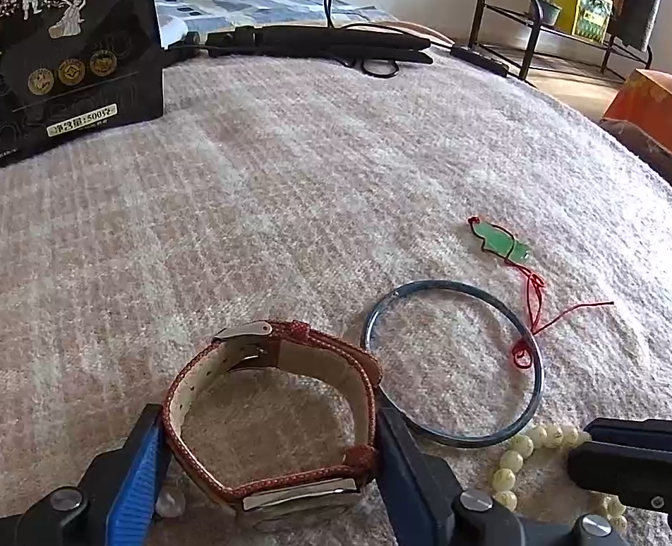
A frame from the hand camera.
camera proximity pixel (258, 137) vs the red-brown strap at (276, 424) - The red-brown strap at (276, 424).
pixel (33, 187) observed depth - 19 cm.
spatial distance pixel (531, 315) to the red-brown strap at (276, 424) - 12 cm.
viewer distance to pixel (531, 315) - 17 cm.
